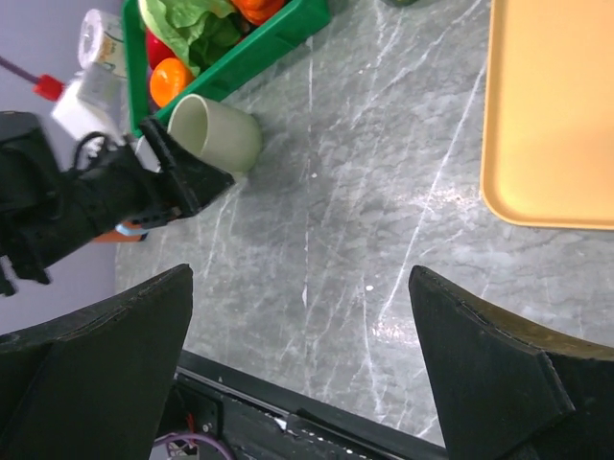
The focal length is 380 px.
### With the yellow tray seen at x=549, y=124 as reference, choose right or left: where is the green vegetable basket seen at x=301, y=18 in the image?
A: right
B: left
B

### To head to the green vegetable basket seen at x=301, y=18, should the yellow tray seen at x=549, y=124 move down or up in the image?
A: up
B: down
A

